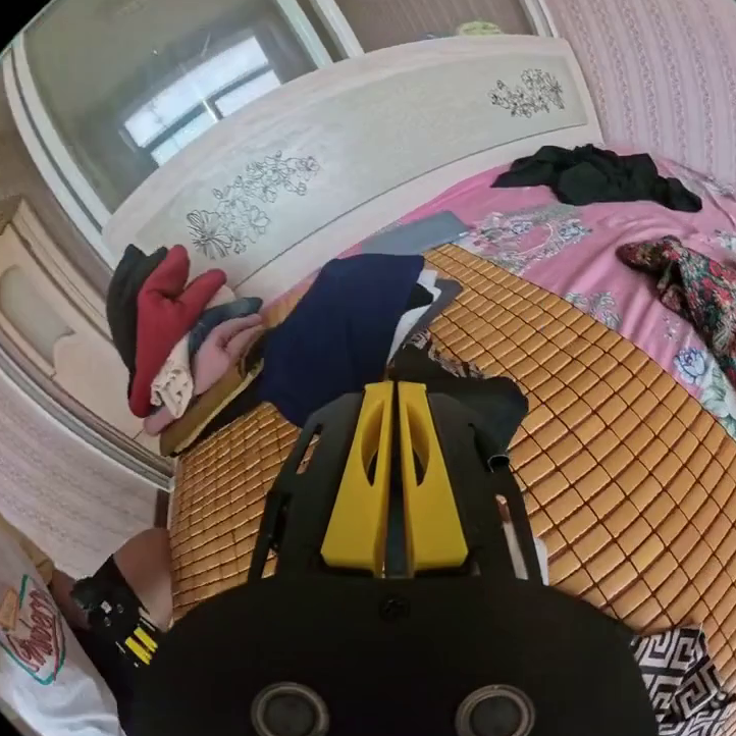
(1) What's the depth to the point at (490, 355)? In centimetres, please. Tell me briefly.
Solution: The point at (490, 355) has a depth from the camera of 31.2 cm.
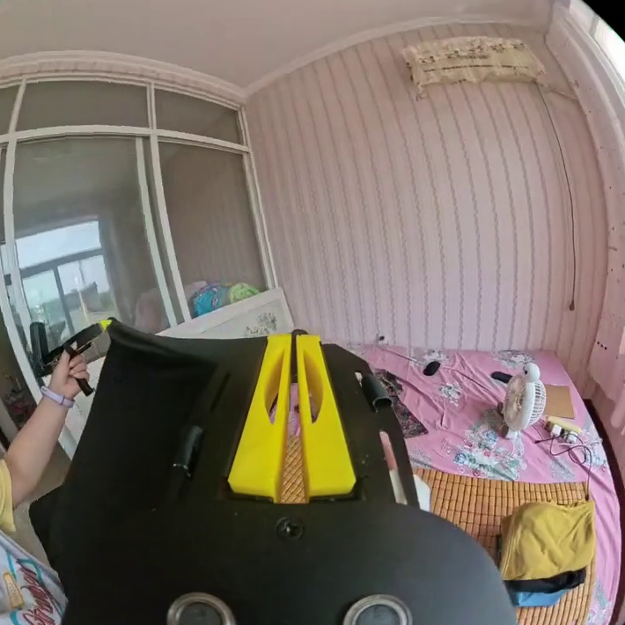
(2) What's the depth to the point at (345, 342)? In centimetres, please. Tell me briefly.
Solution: The point at (345, 342) has a depth from the camera of 200.0 cm.
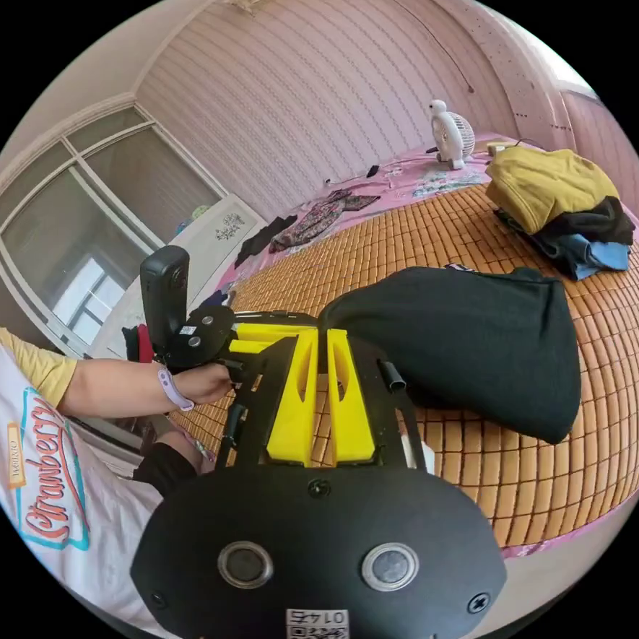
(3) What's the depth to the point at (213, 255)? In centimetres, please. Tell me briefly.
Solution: The point at (213, 255) has a depth from the camera of 142.4 cm.
